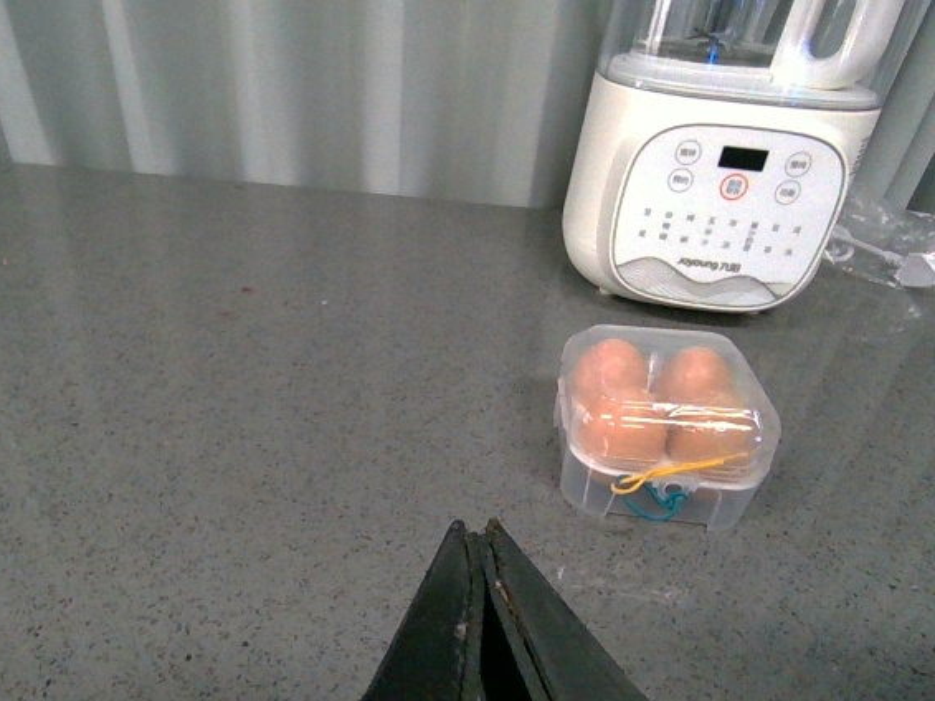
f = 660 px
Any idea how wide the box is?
roughly 107 millimetres
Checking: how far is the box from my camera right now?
roughly 313 millimetres
